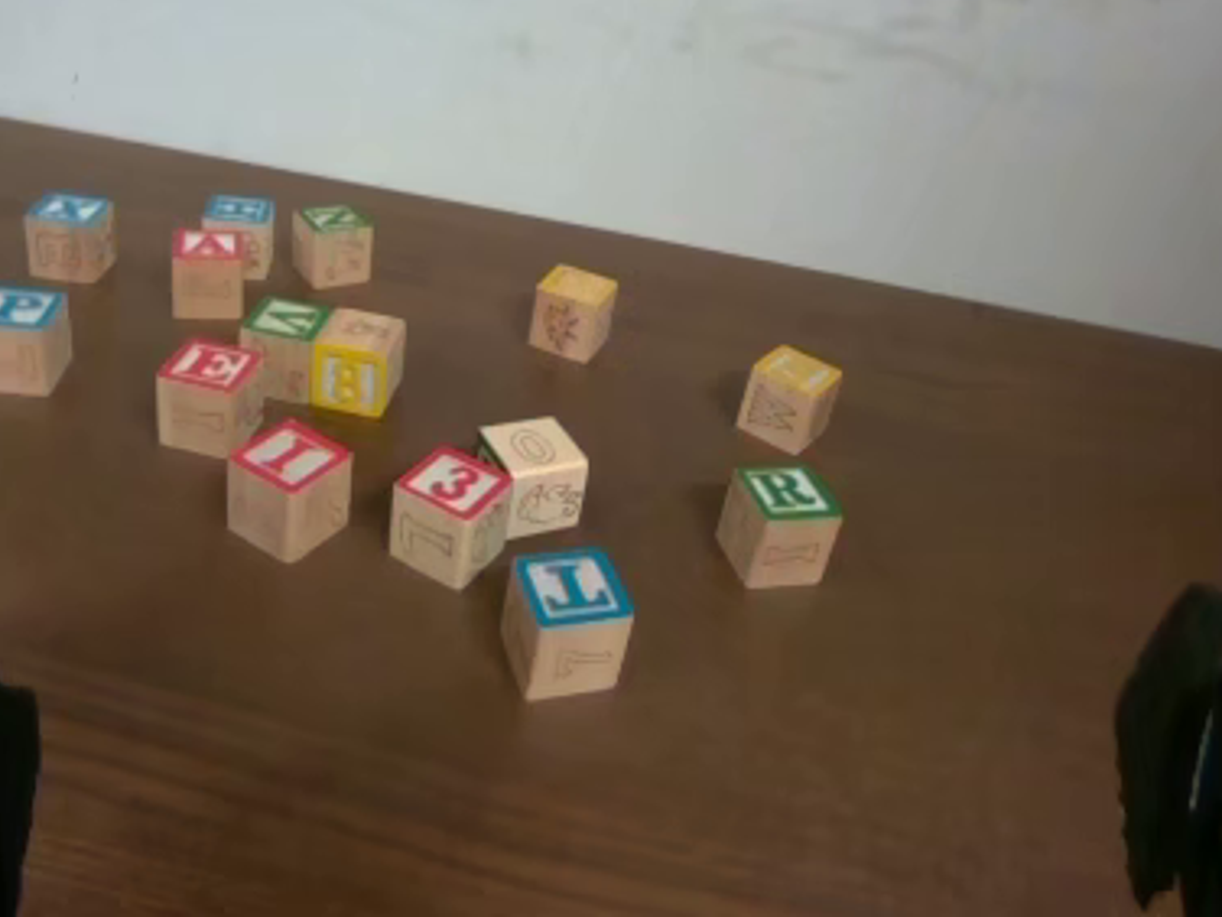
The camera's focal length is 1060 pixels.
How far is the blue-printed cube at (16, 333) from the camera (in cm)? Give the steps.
Real size ≈ 4.1 cm
Edge pixels: (16, 287), (16, 391)
Size in the image = 391 - 287 = 104 px
Depth = focal length * real size / size in the image = 1060 * 4.1 / 104 = 41.8 cm
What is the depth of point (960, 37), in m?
0.55
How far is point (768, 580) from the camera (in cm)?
37.4
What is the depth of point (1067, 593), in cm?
39.7
